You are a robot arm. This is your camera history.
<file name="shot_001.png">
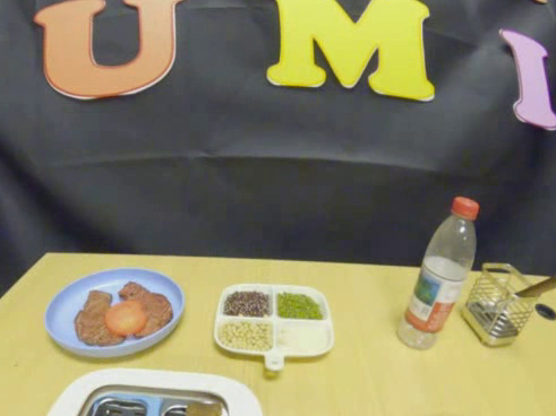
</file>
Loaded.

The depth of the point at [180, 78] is 69 cm.
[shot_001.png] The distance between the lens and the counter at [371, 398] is 37 cm.
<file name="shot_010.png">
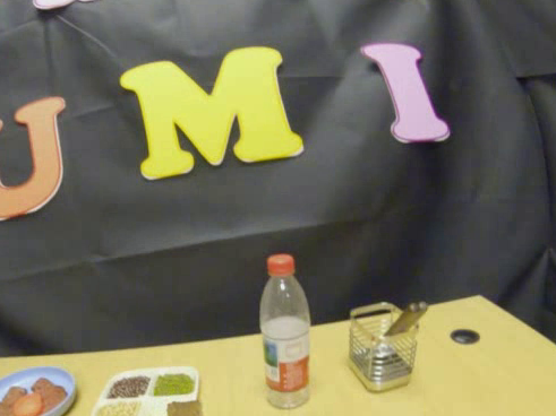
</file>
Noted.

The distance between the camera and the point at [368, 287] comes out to 87 cm.
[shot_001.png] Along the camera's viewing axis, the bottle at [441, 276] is 44 cm out.
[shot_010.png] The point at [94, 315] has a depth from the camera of 74 cm.
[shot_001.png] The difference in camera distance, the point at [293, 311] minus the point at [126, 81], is -15 cm.
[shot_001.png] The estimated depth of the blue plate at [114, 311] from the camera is 45 cm.
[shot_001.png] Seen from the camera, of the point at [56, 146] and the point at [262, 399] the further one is the point at [56, 146].
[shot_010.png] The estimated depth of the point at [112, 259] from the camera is 75 cm.
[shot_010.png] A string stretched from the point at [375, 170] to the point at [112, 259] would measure 65 cm.
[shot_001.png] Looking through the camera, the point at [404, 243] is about 85 cm away.
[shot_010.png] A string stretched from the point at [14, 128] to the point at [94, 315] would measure 58 cm.
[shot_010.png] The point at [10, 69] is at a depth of 69 cm.
